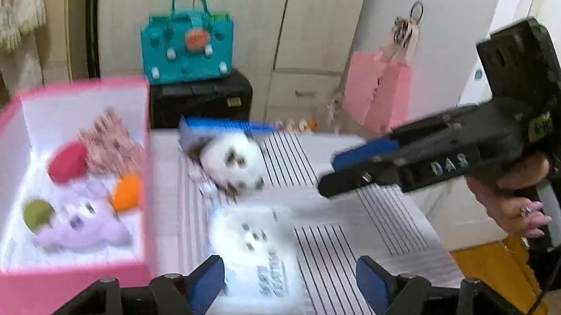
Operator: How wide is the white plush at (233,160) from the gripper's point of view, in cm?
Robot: Roughly 7.6 cm.
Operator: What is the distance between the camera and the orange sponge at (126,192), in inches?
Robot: Somewhere near 12.1 in.
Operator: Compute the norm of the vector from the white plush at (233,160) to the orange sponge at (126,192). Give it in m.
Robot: My estimate is 0.131 m.
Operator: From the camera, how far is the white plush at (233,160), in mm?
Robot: Looks like 340 mm.
